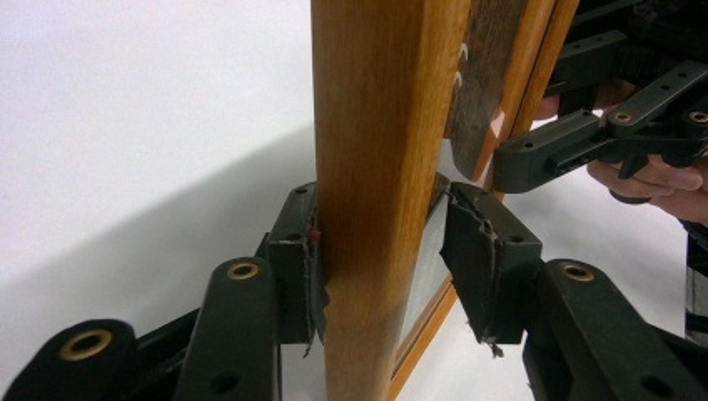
> Distance from the spot at (x=343, y=182) to the wooden rail near (x=376, y=167) in millimetres? Roughly is fine. Answer in a sentence.
The distance is about 10mm.
> How far are the spot at (x=593, y=109) and the spot at (x=688, y=164) from each other in millimetres? Roughly is fine. Answer in a sentence.
They're about 53mm apart.
> How much distance separates the camera from the wooden rail near (x=376, y=167) in millimetres? Roughly is fine. Answer in a sentence.
The wooden rail near (x=376, y=167) sits about 69mm away.
> The spot at (x=688, y=164) is it farther from camera than the spot at (x=593, y=109)? Write 1 for yes and 0 for no.
0
> Can you tell how far the spot at (x=693, y=177) is from the camera in millimetres? Roughly is fine. Tell me briefly.
182mm.
> Depth estimate for the spot at (x=22, y=181), please. Report lengths in millimetres. Roughly is fine. Tell me briefly.
Maybe 170mm.
